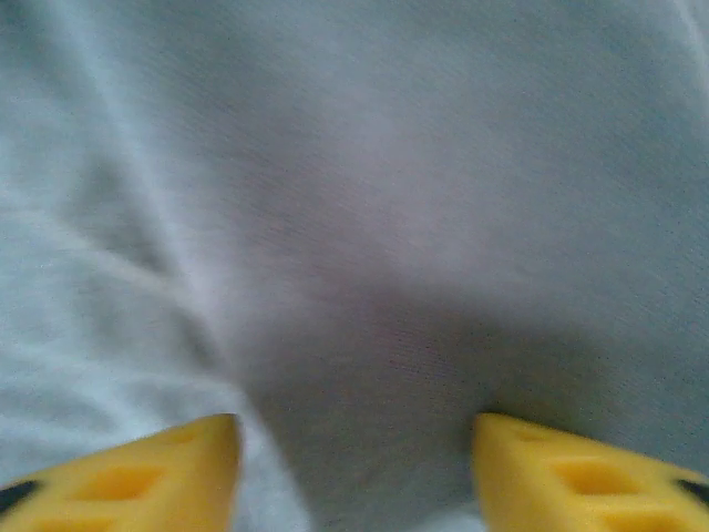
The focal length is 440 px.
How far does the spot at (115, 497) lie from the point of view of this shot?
Somewhere near 6.9 cm.
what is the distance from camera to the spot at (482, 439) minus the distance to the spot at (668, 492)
The spot at (482, 439) is farther by 2.4 cm.
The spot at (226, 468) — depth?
The camera is 8.1 cm from the spot at (226, 468).
